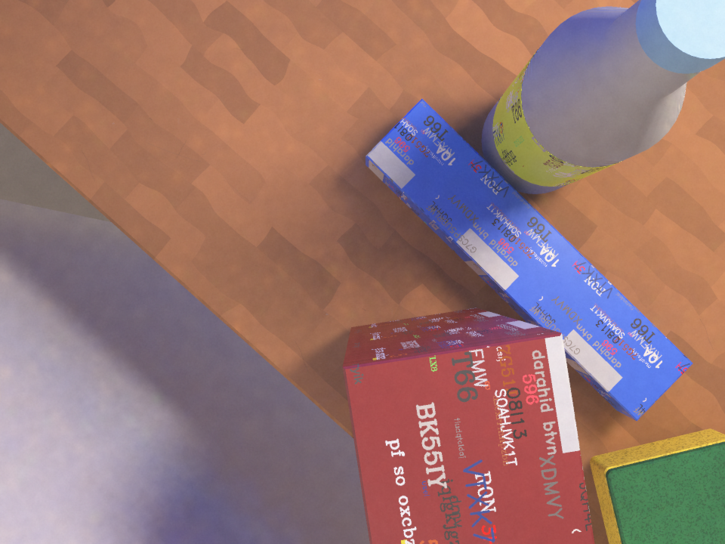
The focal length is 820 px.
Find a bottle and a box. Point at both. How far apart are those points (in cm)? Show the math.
Bottle: at (600, 91), depth ≈ 28.6 cm
Box: at (465, 431), depth ≈ 26.0 cm
Offset across the image ≈ 12.4 cm
Depth offset = 28.6 - 26.0 = 2.6 cm
Total distance = √(offset across the image² + depth offset²) = √(12.4² + 2.6²) = 12.7 cm
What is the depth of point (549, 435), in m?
0.26
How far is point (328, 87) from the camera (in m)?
0.46
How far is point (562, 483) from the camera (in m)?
0.26
